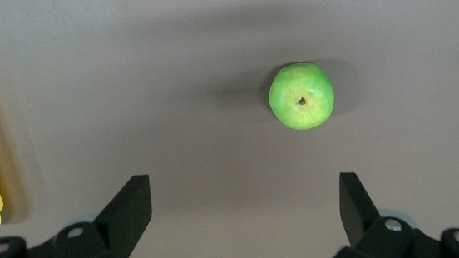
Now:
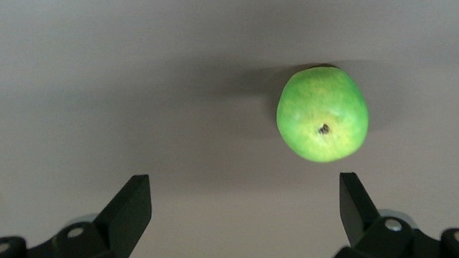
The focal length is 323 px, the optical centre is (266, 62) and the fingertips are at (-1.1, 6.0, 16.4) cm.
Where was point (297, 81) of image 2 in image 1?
[283, 71]
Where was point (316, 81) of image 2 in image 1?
[296, 69]
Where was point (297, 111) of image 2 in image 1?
[283, 89]
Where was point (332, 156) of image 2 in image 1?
[308, 121]
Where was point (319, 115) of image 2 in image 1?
[298, 90]
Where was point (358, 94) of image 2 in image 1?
[326, 78]
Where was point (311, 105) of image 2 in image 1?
[292, 83]
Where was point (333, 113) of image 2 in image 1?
[308, 89]
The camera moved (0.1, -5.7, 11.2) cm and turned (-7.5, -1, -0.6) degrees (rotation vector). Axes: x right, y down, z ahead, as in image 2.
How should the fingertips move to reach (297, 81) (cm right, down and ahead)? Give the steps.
In image 1: (283, 71)
Lens distortion: small
With the camera's turn undone = (283, 71) rotated by (7.5, 1, 0.6) degrees = (289, 29)
Shift in y = 29 - 81 = -52 px
Pixels from centre = 29 - 62 = -33 px
Depth = (focal length × move down - pixels from centre × move ahead) / shift = (323 × (-5.7) - (-33) × 11.2) / (-52) = (-1841.1 - (-369.6)) / (-52) = -1471.5 / (-52) = 28.3 cm
Right of the camera = (x - centre x) × depth / focal length = (297 - 266) × 28.3 / 323 = 2.7 cm
Down from the camera = (y - centre y) × depth / focal length = (81 - 62) × 28.3 / 323 = 1.7 cm
From the fingertips = (right, down, depth) - fingertips = (2.7, 1.7, 28.3) - (-1.1, 6.0, 16.4) = (3.8, -4.3, 11.9) cm
Between the fingers? no
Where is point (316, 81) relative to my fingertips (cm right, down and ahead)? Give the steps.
In image 1: (296, 69)
Lens distortion: small
With the camera's turn undone = (296, 69) rotated by (7.5, 1, 0.6) degrees = (302, 27)
Shift in y = 27 - 81 = -54 px
Pixels from centre = 27 - 62 = -35 px
Depth = (focal length × move down - pixels from centre × move ahead) / shift = (323 × (-5.7) - (-35) × 11.2) / (-54) = (-1841.1 - (-392)) / (-54) = -1449.1 / (-54) = 26.8 cm
Right of the camera = (x - centre x) × depth / focal length = (316 - 266) × 26.8 / 323 = 4.1 cm
Down from the camera = (y - centre y) × depth / focal length = (81 - 62) × 26.8 / 323 = 1.6 cm
From the fingertips = (right, down, depth) - fingertips = (4.1, 1.6, 26.8) - (-1.1, 6.0, 16.4) = (5.2, -4.4, 10.4) cm
Between the fingers? no
